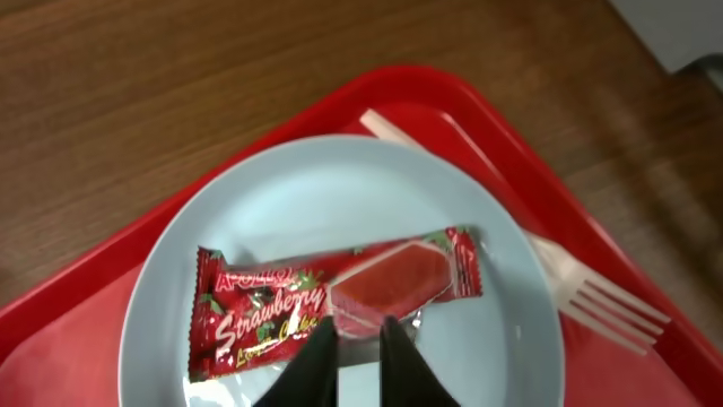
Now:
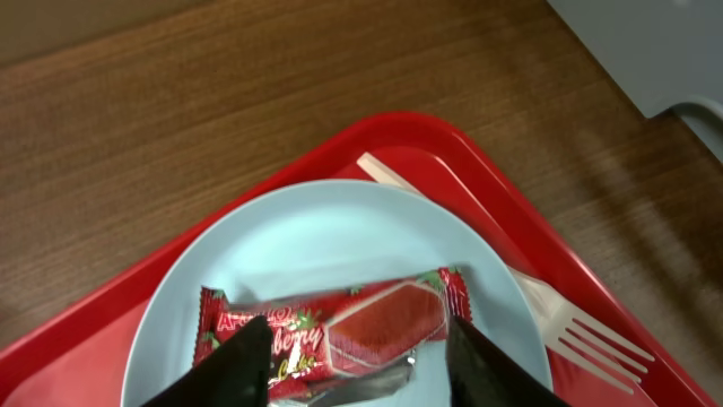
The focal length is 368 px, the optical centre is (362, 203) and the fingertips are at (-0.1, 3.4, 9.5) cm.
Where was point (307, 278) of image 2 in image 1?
[308, 239]
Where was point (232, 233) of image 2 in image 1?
[228, 193]
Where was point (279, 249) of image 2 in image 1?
[278, 209]
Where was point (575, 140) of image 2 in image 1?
[591, 97]
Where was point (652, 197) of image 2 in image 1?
[671, 156]
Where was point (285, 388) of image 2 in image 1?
[286, 349]
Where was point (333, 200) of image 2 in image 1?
[335, 159]
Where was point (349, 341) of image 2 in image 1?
[352, 302]
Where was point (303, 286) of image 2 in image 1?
[304, 247]
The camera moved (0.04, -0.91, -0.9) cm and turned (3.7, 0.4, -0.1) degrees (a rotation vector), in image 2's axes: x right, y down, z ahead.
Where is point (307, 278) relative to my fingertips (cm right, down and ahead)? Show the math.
Match in image 1: (308, 239)
Lens distortion: small
Corrected for the turn = (308, 239) rotated by (-3.7, -0.4, 0.1) degrees = (305, 263)
Disparity in y = 263 - 278 = -15 px
Pixels from centre = 263 - 203 = 60 px
Depth = (focal length * move down - pixels from centre * move ahead) / disparity = (368 * (-0.91) - 60 * (-0.9)) / (-15) = (-334.88 - (-54)) / (-15) = -280.88 / (-15) = 18.7 cm
Right of the camera = (x - centre x) * depth / focal length = (307 - 362) * 18.7 / 368 = -2.8 cm
Down from the camera = (y - centre y) * depth / focal length = (278 - 203) * 18.7 / 368 = 3.8 cm
Offset = (right, down, depth) - fingertips = (-2.8, 3.8, 18.7) - (-0.1, 3.4, 9.5) = (-2.7, 0.4, 9.2) cm
Between the fingers? no
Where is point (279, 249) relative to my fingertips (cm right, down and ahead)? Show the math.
Match in image 1: (278, 209)
Lens distortion: small
Corrected for the turn = (278, 209) rotated by (-3.7, -0.4, 0.1) degrees = (275, 233)
Disparity in y = 233 - 249 = -16 px
Pixels from centre = 233 - 203 = 30 px
Depth = (focal length * move down - pixels from centre * move ahead) / disparity = (368 * (-0.91) - 30 * (-0.9)) / (-16) = (-334.88 - (-27)) / (-16) = -307.88 / (-16) = 19.2 cm
Right of the camera = (x - centre x) * depth / focal length = (279 - 362) * 19.2 / 368 = -4.3 cm
Down from the camera = (y - centre y) * depth / focal length = (249 - 203) * 19.2 / 368 = 2.4 cm
Offset = (right, down, depth) - fingertips = (-4.3, 2.4, 19.2) - (-0.1, 3.4, 9.5) = (-4.2, -1.0, 9.7) cm
Between the fingers? no
